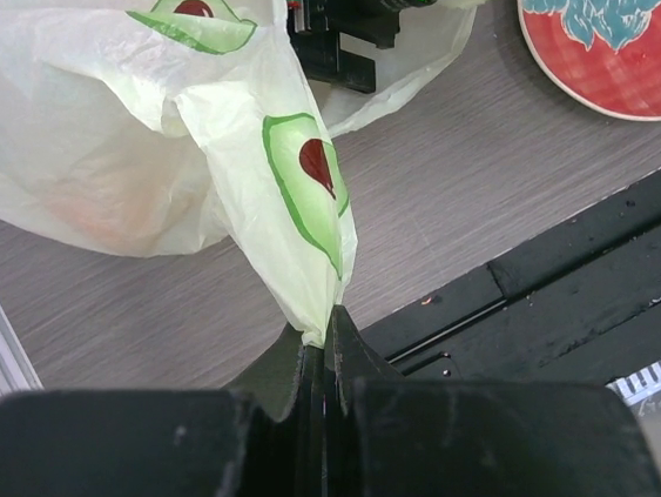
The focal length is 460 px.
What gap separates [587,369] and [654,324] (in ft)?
0.23

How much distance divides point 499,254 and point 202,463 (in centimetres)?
40.2

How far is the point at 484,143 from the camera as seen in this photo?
1.318 ft

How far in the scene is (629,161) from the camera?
399 mm

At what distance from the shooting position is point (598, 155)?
1.311 feet

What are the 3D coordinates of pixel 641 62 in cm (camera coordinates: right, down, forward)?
(26.4, -15.7, 38.7)

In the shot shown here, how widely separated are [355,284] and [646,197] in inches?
10.97

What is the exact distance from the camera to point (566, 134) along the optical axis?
400mm

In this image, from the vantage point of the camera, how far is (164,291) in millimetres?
406

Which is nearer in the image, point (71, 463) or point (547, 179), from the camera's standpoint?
point (71, 463)

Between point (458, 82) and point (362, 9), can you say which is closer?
point (362, 9)

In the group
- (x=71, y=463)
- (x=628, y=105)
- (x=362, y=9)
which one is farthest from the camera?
(x=628, y=105)

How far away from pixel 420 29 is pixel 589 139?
191 mm

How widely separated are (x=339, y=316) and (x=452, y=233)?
0.30m

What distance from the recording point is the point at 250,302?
0.40 meters

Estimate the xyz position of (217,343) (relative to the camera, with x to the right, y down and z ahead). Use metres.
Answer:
(-0.099, 0.084, 0.405)

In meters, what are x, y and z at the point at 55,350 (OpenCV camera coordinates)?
(-0.245, 0.091, 0.407)

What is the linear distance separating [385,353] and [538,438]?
1.290ft

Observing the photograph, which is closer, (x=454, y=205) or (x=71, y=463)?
(x=71, y=463)

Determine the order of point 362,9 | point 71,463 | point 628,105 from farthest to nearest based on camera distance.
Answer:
point 628,105, point 362,9, point 71,463

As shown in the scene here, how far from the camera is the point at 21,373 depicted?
1.383ft

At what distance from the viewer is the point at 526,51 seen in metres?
0.40

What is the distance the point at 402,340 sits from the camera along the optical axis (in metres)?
0.41
